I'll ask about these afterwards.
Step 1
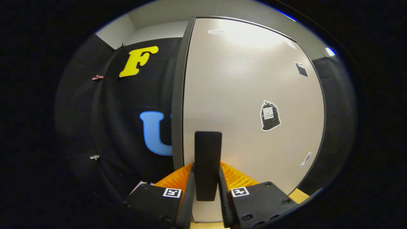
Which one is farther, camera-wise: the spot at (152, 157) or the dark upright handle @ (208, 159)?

spot at (152, 157)

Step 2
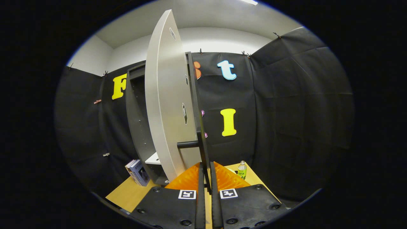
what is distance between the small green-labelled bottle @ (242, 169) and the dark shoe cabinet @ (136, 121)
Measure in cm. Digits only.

70.2

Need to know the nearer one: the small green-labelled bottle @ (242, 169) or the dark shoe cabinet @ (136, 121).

dark shoe cabinet

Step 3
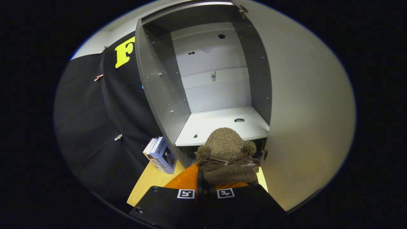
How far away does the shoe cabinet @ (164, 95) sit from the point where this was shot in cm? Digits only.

32.9

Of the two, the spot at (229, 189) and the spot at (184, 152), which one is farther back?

spot at (184, 152)

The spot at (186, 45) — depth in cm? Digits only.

39.9

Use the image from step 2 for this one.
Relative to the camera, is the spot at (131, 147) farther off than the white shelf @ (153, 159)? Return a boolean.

true

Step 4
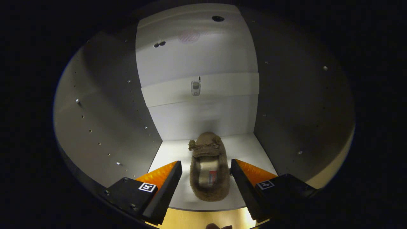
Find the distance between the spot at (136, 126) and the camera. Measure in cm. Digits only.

23.0

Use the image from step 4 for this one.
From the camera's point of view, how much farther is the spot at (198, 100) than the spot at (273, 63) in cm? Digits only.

13.3

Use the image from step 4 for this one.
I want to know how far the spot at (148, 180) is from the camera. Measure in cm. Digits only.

7.9

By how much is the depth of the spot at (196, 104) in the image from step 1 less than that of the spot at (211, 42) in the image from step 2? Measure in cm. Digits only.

79.7

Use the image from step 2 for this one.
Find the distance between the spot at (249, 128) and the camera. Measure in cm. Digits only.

101.3

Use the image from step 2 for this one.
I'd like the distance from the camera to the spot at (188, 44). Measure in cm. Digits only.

92.9

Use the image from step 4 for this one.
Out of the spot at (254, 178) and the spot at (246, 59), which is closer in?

spot at (254, 178)

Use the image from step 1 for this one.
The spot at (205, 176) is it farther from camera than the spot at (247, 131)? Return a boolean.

false

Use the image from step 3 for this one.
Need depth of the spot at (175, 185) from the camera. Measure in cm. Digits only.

8.1

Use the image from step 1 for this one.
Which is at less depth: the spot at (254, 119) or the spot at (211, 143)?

spot at (211, 143)

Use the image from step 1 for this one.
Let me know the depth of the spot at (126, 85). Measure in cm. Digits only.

50.3

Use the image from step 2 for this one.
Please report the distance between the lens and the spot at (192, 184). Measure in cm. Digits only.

8.2

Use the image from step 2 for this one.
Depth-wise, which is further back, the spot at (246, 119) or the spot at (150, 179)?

spot at (246, 119)

